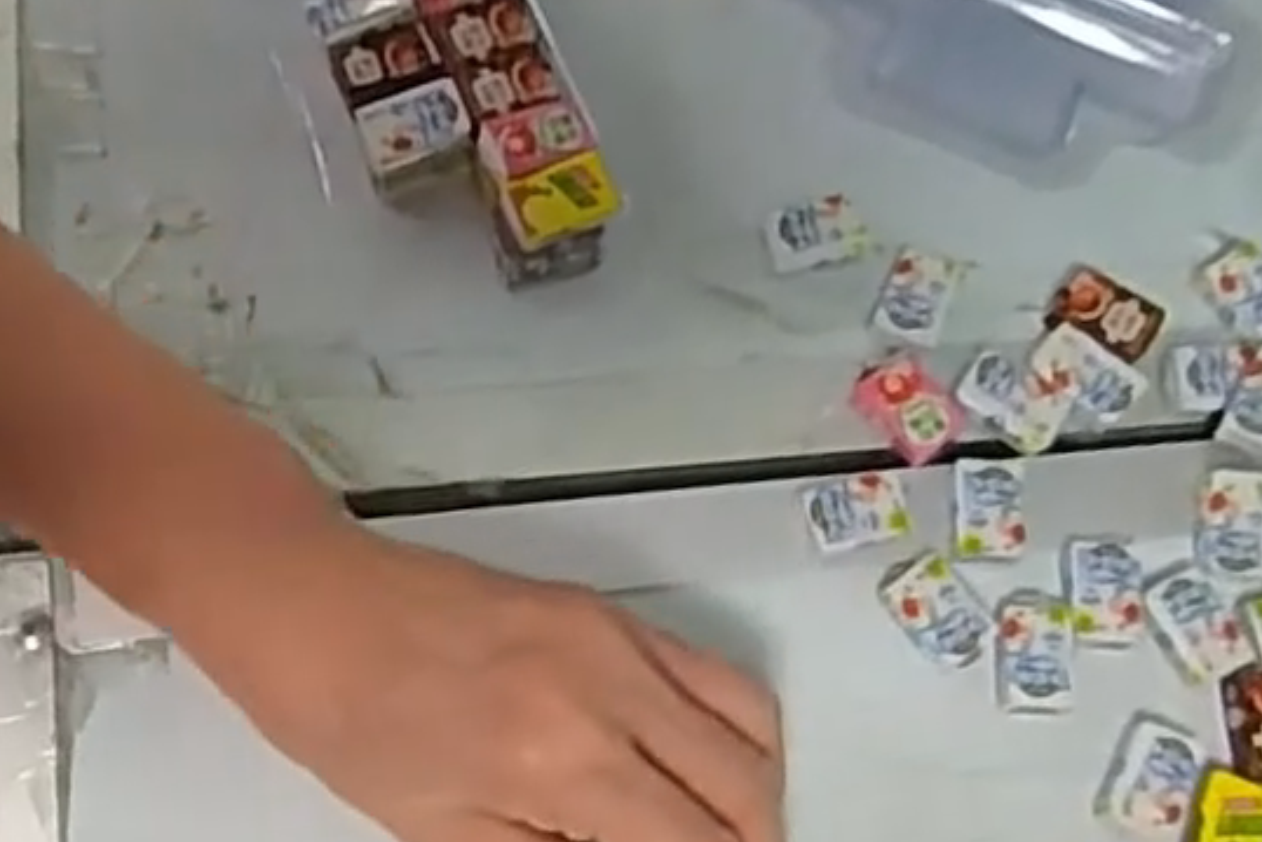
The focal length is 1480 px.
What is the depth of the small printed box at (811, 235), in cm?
38.5
